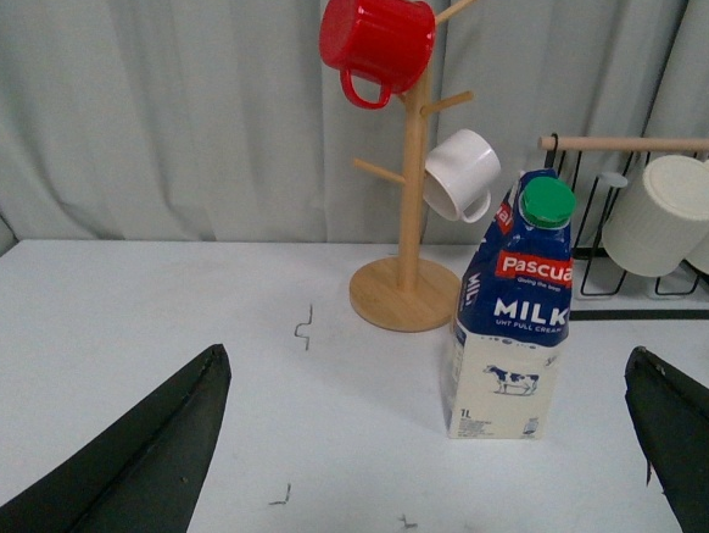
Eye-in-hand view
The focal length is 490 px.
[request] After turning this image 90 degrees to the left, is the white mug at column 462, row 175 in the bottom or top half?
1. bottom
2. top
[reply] 2.
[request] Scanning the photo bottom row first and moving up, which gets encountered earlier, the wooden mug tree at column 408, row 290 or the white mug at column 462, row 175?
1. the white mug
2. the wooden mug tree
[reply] 2.
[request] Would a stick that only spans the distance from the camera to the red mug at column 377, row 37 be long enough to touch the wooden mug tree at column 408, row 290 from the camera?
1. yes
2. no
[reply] 2.
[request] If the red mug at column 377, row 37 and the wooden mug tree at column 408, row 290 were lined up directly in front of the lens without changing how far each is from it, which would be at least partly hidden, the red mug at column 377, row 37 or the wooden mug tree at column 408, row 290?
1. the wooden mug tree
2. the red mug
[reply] 1.
